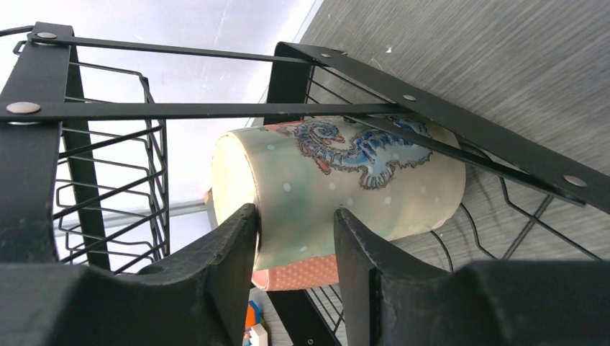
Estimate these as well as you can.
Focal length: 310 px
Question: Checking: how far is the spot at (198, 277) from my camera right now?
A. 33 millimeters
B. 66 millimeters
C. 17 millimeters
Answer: B

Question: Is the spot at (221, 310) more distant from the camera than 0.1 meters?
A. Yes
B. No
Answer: B

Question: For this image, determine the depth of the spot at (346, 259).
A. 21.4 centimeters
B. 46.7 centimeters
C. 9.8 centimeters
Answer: C

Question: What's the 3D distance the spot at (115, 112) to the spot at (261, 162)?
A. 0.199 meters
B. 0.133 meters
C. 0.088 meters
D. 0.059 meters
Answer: D

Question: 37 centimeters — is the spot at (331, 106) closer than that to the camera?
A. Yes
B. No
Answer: A

